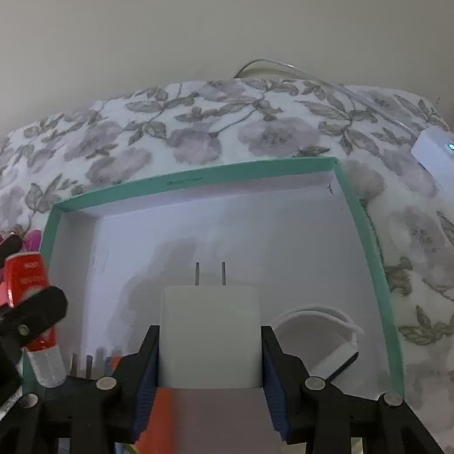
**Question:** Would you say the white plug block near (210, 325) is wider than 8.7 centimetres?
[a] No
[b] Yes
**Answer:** [a]

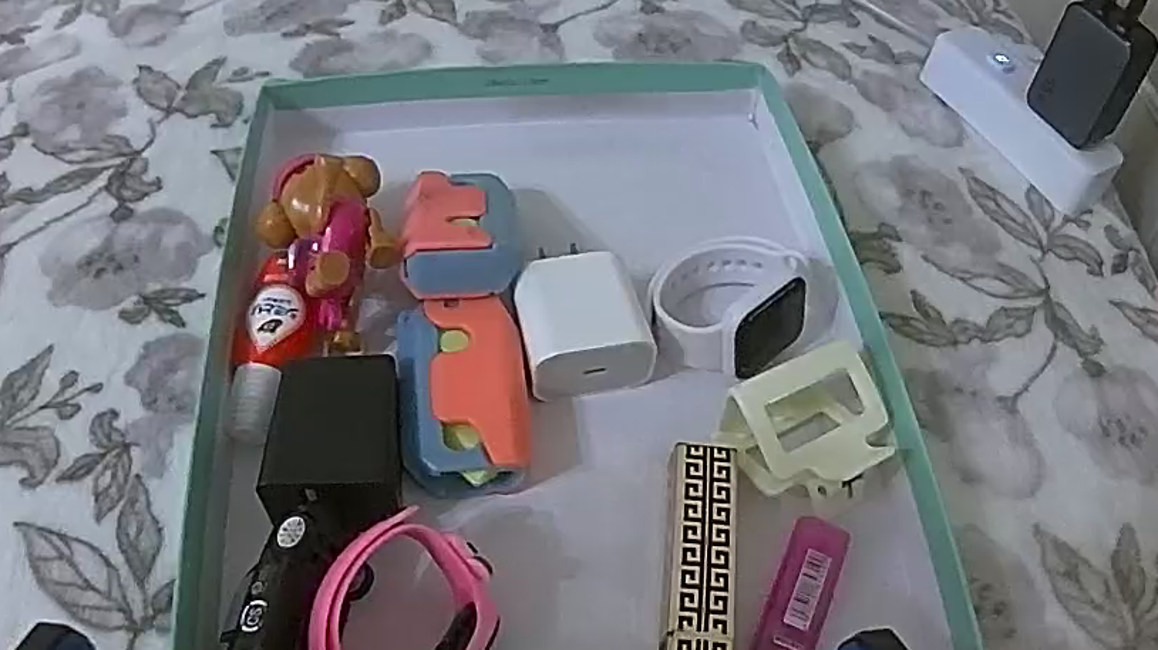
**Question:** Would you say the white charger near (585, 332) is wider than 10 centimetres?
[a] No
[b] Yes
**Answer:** [a]

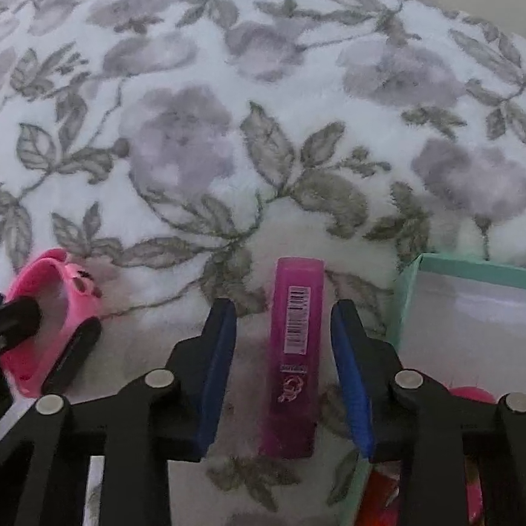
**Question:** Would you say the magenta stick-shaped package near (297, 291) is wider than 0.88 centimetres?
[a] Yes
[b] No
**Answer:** [a]

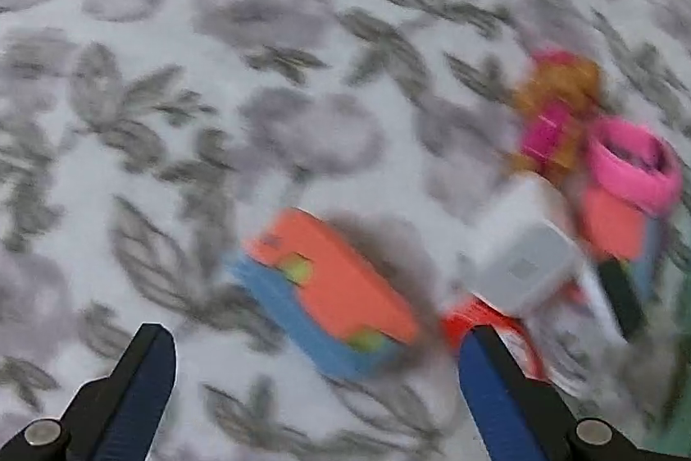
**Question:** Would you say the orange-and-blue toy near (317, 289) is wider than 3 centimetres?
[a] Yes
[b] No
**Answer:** [a]

